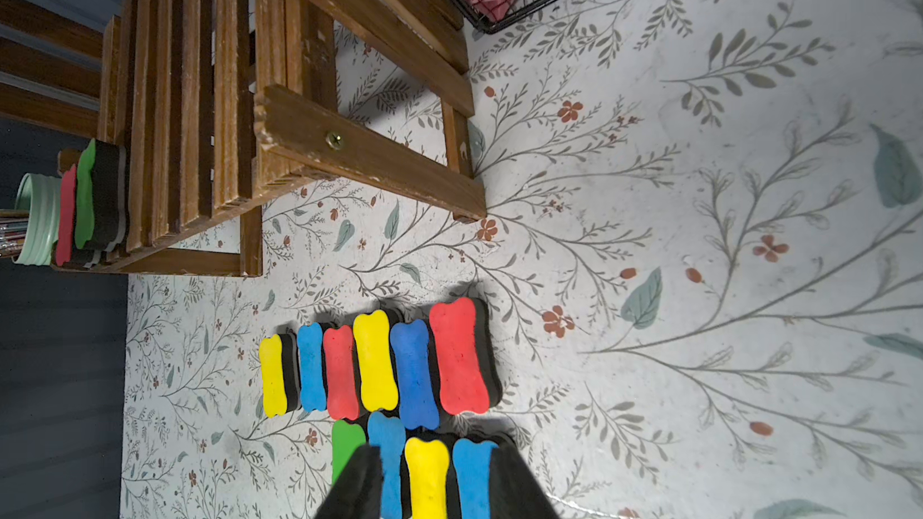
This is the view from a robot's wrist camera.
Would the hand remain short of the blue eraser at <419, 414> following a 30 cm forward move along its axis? No.
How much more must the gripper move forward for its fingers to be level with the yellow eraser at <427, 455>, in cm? 11.0
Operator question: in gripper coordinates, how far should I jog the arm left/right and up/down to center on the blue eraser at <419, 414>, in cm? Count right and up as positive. -1.5, -12.8
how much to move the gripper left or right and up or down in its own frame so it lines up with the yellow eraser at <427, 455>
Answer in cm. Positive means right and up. -0.9, -14.6
